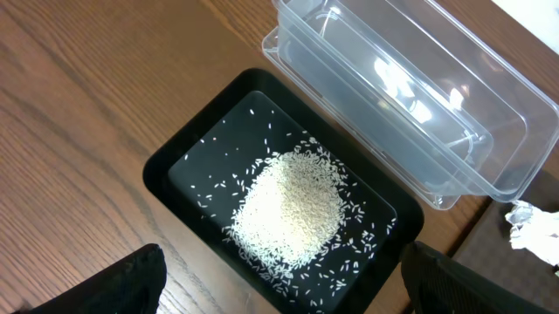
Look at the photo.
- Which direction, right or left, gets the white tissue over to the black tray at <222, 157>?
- left
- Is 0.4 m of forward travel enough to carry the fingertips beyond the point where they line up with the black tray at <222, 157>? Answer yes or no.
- yes
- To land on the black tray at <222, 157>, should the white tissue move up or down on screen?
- up
